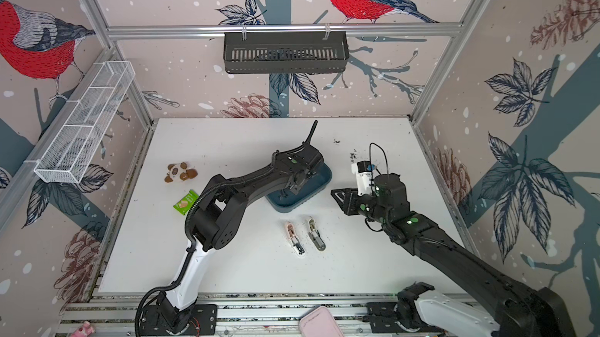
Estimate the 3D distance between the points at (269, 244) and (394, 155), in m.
0.601
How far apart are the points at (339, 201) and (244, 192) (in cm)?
33.9
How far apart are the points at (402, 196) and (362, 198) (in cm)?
11.7
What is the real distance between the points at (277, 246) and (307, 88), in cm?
64.3
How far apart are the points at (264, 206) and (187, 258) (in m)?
0.417
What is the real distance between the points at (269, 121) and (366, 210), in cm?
66.3
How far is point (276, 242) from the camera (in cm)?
89.1
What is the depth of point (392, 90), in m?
1.169
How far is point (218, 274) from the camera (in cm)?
84.2
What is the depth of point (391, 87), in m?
1.158
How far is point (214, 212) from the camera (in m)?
0.569
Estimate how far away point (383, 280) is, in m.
0.824
